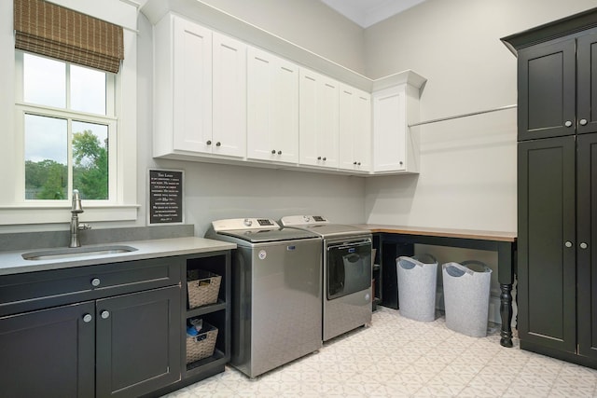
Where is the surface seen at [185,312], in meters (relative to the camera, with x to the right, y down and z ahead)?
(-0.68, 0.68, 2.01)

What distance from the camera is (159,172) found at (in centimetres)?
249

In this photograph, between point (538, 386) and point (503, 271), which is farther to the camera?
point (503, 271)

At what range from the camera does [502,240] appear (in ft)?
8.86

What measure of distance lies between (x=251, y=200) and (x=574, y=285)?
2.53 metres

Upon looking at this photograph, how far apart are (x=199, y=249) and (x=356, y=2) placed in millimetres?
3552

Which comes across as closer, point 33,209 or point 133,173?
point 33,209

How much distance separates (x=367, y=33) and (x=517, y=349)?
3840 millimetres

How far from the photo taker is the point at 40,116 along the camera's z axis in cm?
211

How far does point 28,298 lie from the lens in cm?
148

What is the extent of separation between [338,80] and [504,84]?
1.58 meters

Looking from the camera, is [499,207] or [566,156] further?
[499,207]

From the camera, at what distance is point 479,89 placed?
11.1 ft

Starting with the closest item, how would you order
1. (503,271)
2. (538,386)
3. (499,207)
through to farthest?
(538,386), (503,271), (499,207)

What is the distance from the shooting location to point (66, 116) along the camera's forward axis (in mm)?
2197

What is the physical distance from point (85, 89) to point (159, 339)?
173 cm

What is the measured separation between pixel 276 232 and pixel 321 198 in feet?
4.22

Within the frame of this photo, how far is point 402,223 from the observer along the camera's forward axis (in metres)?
3.97

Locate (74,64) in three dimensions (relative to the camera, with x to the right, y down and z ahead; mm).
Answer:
(-1470, -880, 2197)

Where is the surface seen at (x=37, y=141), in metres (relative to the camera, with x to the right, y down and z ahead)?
(-1.64, -0.36, 2.11)

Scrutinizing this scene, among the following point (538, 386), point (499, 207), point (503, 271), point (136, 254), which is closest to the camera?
point (136, 254)

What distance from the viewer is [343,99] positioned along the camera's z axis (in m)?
3.46

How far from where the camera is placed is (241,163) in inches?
110
